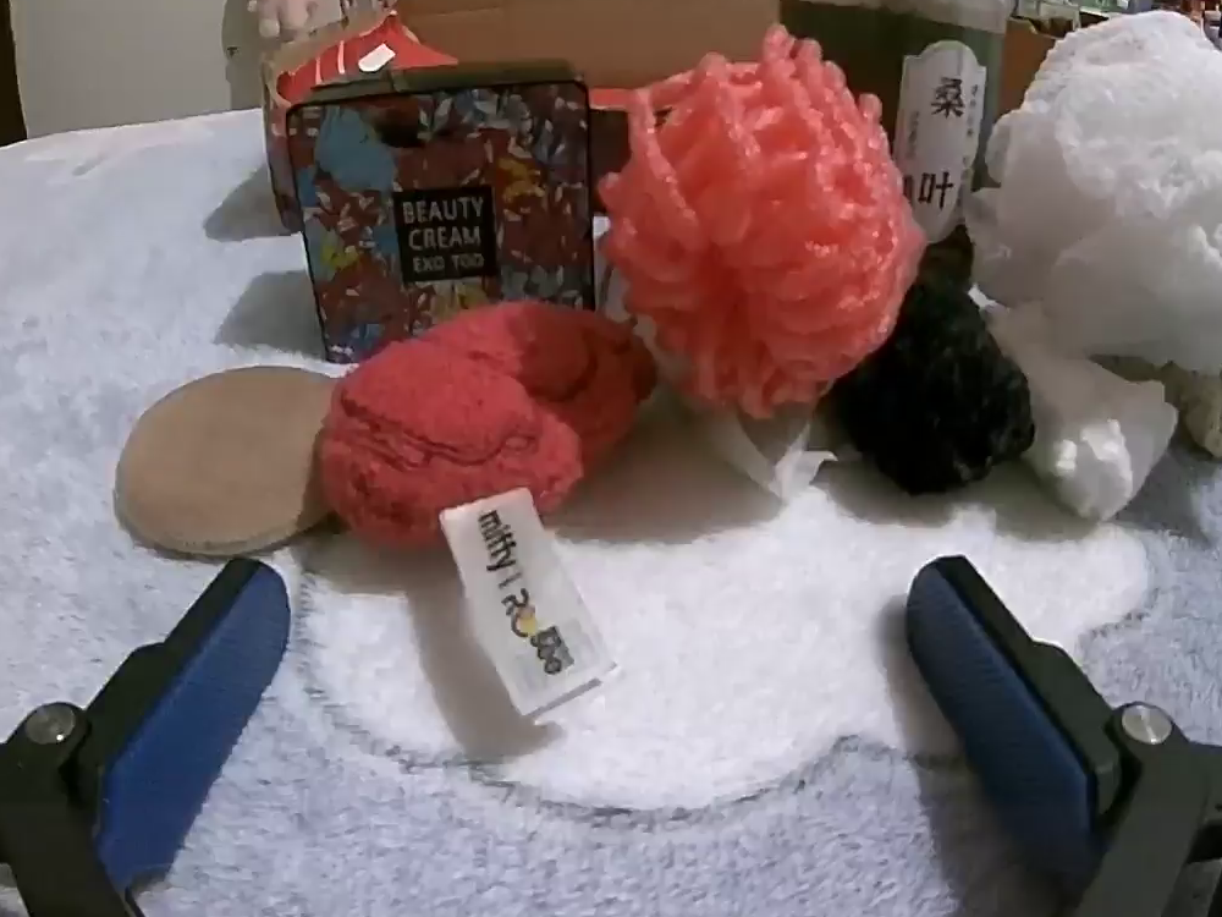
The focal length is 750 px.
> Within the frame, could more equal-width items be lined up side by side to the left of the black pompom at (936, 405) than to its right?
yes
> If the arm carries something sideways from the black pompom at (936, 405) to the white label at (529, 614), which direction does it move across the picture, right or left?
left
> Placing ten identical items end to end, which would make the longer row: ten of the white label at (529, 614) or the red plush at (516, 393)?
the red plush
